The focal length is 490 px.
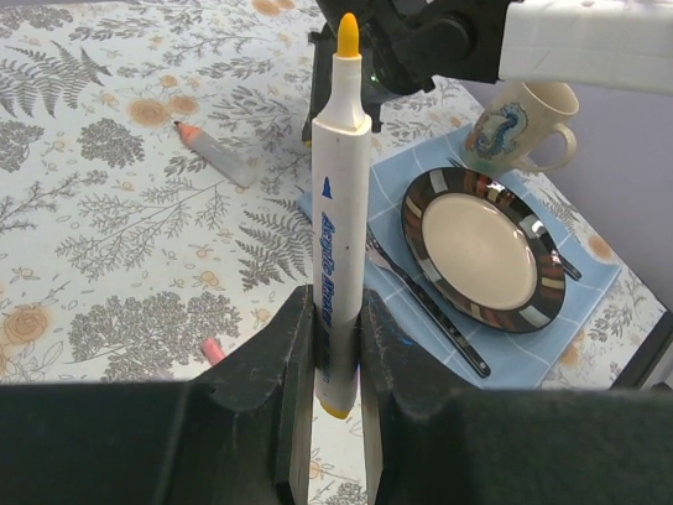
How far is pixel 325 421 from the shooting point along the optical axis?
0.409 m

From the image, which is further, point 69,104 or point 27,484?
point 69,104

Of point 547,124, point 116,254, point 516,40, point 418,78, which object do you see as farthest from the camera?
point 547,124

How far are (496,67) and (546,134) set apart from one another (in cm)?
30.4

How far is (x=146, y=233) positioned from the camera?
1.428 feet

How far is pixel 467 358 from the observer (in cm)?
48.9

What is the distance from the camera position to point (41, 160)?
433mm

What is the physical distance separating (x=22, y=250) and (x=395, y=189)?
1.254 feet

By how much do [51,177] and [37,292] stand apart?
11.3cm

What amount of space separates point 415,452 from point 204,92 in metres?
0.567

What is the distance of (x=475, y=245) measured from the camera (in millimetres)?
575

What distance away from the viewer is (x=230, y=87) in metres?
0.574

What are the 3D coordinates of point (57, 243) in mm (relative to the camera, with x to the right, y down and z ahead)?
(-230, -8, 400)

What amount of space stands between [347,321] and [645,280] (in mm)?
777

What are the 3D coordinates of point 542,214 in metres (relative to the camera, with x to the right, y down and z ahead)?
(0.291, -0.053, 0.678)

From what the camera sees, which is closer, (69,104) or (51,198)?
(51,198)

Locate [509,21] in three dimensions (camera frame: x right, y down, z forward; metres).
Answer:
(0.112, -0.150, 0.309)

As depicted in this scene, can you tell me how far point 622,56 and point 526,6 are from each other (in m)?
0.068

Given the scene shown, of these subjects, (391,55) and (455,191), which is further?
(455,191)

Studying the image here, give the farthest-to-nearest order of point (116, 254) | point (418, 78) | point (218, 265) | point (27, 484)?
point (218, 265) → point (116, 254) → point (418, 78) → point (27, 484)

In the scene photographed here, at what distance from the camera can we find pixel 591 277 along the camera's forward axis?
25.09 inches

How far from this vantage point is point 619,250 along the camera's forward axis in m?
0.749

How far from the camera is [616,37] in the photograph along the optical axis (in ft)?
0.957
